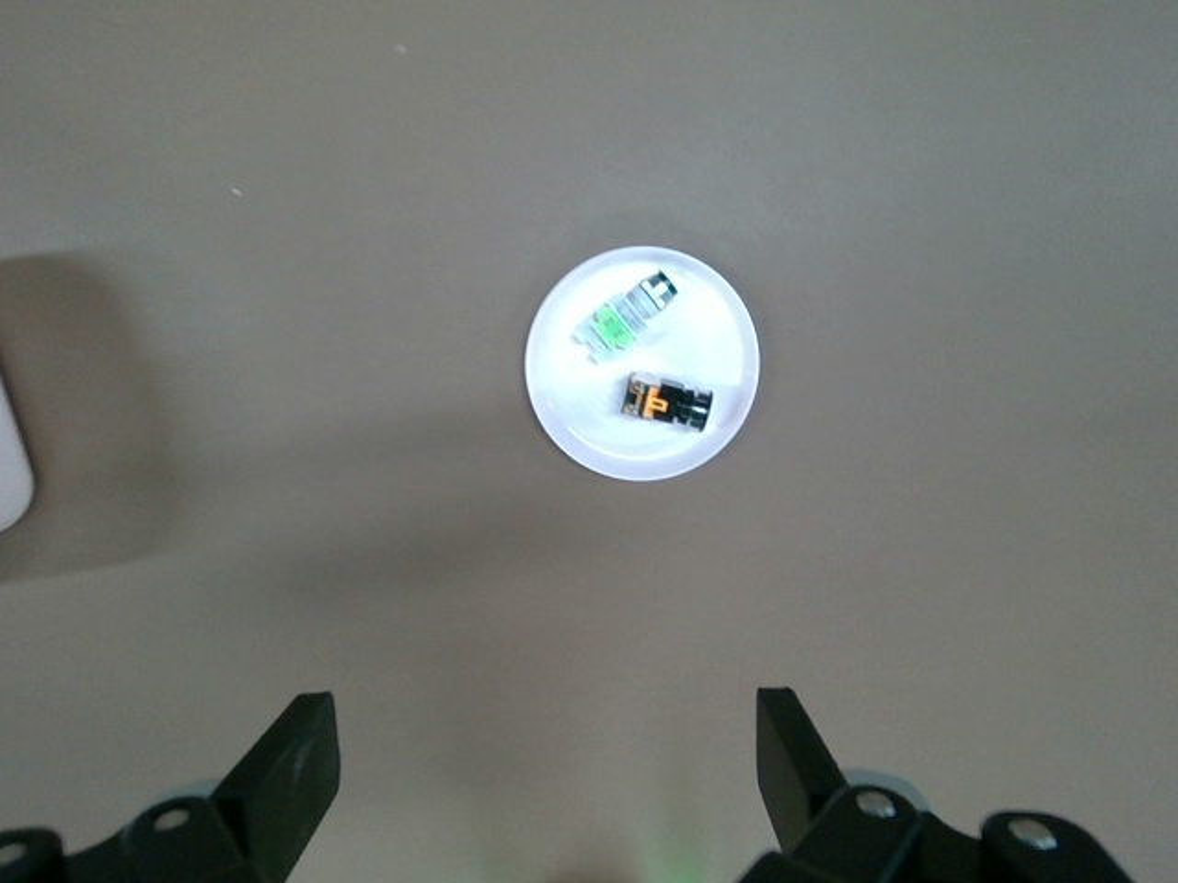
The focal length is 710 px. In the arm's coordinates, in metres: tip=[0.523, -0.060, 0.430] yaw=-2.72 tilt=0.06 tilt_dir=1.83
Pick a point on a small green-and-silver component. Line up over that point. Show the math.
Small green-and-silver component: at (615, 326)
Spot straight below the gripper: (579, 425)
Gap right in the picture ≈ 0.029 m
Gap up in the picture ≈ 0.081 m
Picture right, in the arm's axes = (cos(yaw), sin(yaw)) = (cos(-2.72), sin(-2.72)) = (-0.912, -0.409)
Picture up, in the arm's axes = (-sin(yaw), cos(yaw)) = (0.409, -0.912)
Move = gap right × picture right + gap up × picture up = 0.029 × (-0.912, -0.409) + 0.081 × (0.409, -0.912) = (0.007, -0.086) m
Target = tip + move = (0.523, -0.060) + (0.007, -0.086) = (0.530, -0.146) m
Distance to move = √(0.007² + (-0.086)²) = 0.086 m
Lined up before moving (within 0.02 m)? 0.086 ≥ 0.02, so no
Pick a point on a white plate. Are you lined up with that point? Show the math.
White plate: at (696, 344)
Spot straight below the gripper: (579, 425)
Gap right in the picture ≈ 0.095 m
Gap up in the picture ≈ 0.065 m
Picture right, in the arm's axes = (cos(yaw), sin(yaw)) = (cos(-2.72), sin(-2.72)) = (-0.912, -0.409)
Picture up, in the arm's axes = (-sin(yaw), cos(yaw)) = (0.409, -0.912)
Move = gap right × picture right + gap up × picture up = 0.095 × (-0.912, -0.409) + 0.065 × (0.409, -0.912) = (-0.060, -0.098) m
Target = tip + move = (0.523, -0.060) + (-0.060, -0.098) = (0.463, -0.158) m
Distance to move = √((-0.060)² + (-0.098)²) = 0.115 m
Lined up (within 0.02 m)? 0.115 ≥ 0.02, so no
